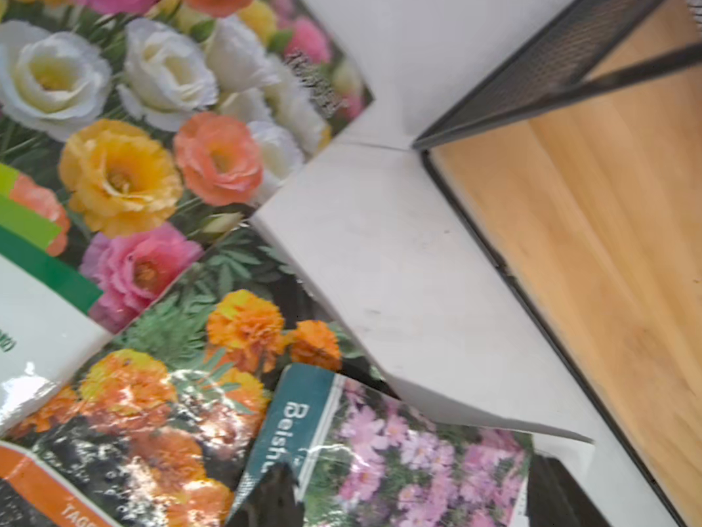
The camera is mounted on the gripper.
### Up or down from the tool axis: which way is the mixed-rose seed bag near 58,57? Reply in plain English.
To aim directly at the mixed-rose seed bag near 58,57, the end effector must shift, in its own frame, up.

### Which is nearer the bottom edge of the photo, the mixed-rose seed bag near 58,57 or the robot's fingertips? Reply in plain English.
The robot's fingertips are nearer the bottom of the photo than the mixed-rose seed bag near 58,57.

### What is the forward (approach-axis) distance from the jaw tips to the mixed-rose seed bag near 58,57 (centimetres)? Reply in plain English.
The gripper's remaining advance to be level with the mixed-rose seed bag near 58,57 is 6.9 cm.

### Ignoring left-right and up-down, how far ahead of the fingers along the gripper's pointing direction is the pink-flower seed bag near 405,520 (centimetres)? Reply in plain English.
Counting only the direction the gripper points, the pink-flower seed bag near 405,520 is ahead of the jaw tips by 4.4 cm.

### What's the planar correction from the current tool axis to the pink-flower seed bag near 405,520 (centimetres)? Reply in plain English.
The alignment correction needed for the pink-flower seed bag near 405,520 in the gripper's own frame is 0.5 cm to the right and 8.8 cm down.

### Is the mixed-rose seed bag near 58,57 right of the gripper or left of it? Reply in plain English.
For alignment with the mixed-rose seed bag near 58,57, the direction of travel is left.

